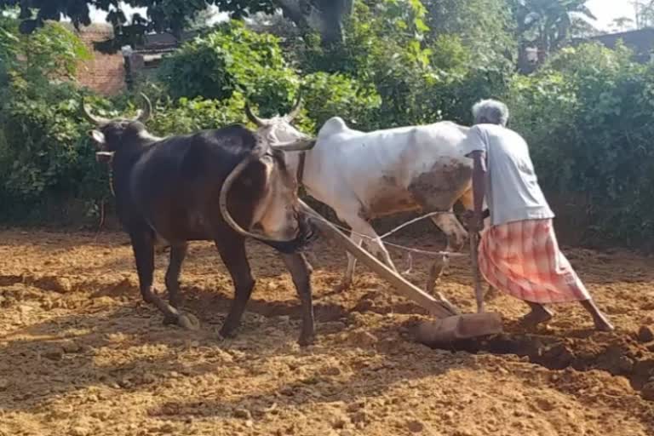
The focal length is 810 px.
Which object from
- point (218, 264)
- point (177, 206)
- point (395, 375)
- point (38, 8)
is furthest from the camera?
point (38, 8)

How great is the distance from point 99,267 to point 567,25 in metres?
31.3

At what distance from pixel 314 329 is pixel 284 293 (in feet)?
4.72

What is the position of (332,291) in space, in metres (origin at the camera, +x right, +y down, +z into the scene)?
(0.05, 0.66, 7.31)

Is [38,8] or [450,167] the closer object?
[450,167]

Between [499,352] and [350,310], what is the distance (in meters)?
1.60

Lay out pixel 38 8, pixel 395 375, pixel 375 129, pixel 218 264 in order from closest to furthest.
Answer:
1. pixel 395 375
2. pixel 218 264
3. pixel 375 129
4. pixel 38 8

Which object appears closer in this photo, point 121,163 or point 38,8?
point 121,163

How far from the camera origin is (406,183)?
22.6 ft

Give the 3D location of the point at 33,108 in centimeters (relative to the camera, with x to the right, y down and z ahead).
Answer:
(-433, -162, 1196)

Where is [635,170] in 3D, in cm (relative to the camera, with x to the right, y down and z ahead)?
(352, -54, 925)

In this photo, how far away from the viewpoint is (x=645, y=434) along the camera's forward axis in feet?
13.0

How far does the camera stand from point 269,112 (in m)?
11.2

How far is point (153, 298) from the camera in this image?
6.35 metres

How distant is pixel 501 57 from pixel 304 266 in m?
8.78

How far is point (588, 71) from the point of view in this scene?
31.5 ft

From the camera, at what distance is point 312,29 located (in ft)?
48.5

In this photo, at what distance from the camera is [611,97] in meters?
9.24

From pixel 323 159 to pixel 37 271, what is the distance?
363 centimetres

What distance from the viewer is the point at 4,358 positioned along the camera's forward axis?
18.4 feet

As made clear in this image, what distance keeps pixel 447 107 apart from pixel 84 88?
21.3 ft

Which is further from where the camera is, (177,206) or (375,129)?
(375,129)

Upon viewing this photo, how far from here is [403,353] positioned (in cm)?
531
